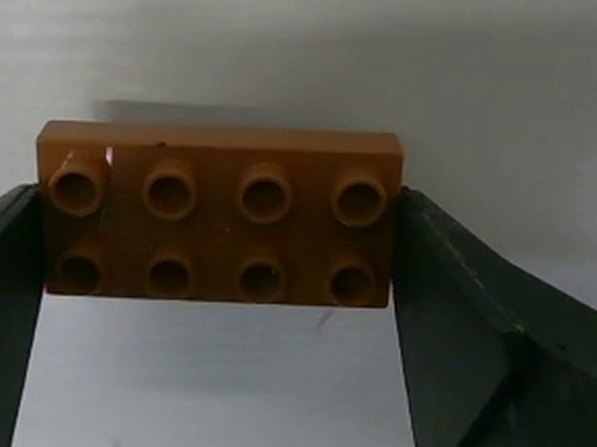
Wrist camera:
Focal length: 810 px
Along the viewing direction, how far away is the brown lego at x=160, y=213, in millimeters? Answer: ~133 mm
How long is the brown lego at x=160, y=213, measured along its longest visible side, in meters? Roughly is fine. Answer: ~0.06 m
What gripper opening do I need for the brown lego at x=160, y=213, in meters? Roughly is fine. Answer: ~0.03 m
